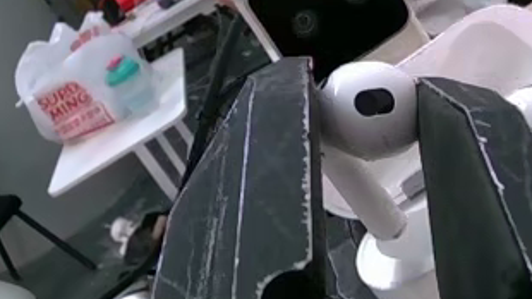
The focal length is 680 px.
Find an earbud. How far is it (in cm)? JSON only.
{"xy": [369, 100], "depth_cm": 10.0}
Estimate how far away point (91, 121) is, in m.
1.48
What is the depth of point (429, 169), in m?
0.10
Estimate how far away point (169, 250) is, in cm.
6.3
